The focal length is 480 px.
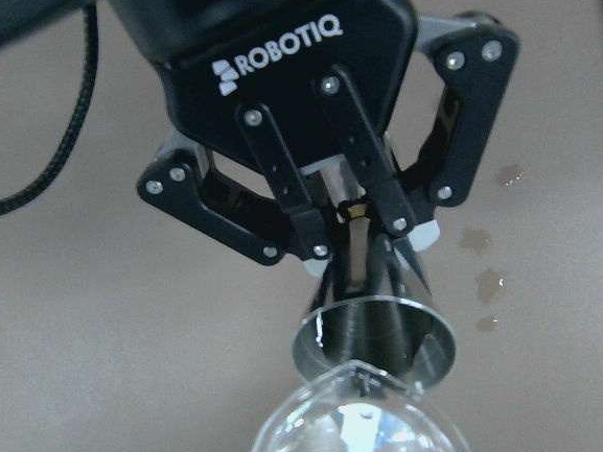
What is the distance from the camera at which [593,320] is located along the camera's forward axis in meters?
0.34

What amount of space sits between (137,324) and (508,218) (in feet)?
0.97

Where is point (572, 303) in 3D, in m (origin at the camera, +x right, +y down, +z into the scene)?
(0.192, 0.055, 0.340)

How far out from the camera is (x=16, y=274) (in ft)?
1.32

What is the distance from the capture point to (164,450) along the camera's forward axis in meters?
0.40

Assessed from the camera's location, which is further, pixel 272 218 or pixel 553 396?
pixel 553 396

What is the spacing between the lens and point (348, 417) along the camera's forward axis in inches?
4.79

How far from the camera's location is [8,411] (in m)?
0.41

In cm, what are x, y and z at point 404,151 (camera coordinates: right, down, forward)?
(7.5, -5.4, 34.8)

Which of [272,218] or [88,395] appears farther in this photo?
[88,395]

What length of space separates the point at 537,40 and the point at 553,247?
5.70 inches

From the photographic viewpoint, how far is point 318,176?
17.9 centimetres

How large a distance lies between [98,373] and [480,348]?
0.30 meters

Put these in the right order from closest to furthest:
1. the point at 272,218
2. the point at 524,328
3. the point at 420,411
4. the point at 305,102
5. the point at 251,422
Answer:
the point at 420,411 < the point at 305,102 < the point at 272,218 < the point at 524,328 < the point at 251,422

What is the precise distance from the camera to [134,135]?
377 millimetres

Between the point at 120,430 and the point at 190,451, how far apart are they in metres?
0.06

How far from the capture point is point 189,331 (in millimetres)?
384

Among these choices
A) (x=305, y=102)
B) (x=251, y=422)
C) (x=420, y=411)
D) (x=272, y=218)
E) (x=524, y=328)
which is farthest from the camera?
(x=251, y=422)

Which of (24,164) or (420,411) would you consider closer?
(420,411)

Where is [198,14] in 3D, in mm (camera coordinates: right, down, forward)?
(-27, -55, 124)

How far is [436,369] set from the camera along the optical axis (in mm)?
140

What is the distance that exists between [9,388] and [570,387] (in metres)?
0.45

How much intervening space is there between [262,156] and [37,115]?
1.026 ft
